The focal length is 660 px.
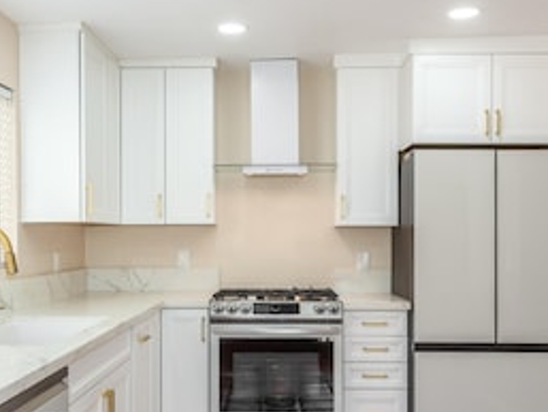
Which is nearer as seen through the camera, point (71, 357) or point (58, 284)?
point (71, 357)

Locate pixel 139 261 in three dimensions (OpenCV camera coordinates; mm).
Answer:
(-919, 380, 4382)

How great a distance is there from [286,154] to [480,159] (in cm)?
112

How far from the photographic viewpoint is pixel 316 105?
4.45 m

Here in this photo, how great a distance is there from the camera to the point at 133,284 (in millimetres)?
4352

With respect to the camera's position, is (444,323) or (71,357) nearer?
(71,357)

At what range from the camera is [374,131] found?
4137mm

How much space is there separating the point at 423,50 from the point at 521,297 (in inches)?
57.5

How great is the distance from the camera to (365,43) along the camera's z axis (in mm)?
3882

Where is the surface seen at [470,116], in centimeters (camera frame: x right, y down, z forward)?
(108, -49, 383)

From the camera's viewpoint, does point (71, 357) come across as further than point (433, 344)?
No

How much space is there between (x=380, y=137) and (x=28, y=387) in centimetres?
291

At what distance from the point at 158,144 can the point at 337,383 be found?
179cm

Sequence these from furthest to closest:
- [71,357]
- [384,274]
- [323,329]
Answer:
[384,274]
[323,329]
[71,357]

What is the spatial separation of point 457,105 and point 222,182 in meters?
1.55

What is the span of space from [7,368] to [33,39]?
213 cm

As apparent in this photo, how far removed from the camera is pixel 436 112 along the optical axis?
3.82 metres

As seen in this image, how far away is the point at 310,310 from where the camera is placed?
12.1ft

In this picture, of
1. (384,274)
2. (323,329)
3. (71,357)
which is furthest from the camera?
(384,274)

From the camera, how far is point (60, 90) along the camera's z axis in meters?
3.34

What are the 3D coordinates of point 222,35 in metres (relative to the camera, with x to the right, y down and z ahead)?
(-0.29, -0.92, 3.62)

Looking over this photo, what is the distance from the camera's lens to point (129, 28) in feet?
11.4

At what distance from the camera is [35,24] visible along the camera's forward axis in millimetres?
3325
